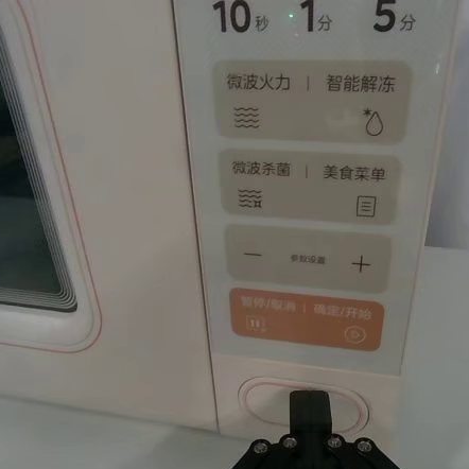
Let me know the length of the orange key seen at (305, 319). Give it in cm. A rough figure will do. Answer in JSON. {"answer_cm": 6}
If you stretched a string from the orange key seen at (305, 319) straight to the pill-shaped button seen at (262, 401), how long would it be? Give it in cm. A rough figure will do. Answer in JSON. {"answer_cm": 5}
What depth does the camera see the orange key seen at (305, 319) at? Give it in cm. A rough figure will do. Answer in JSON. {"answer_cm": 16}
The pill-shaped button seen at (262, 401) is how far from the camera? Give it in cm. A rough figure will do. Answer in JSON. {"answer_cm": 19}
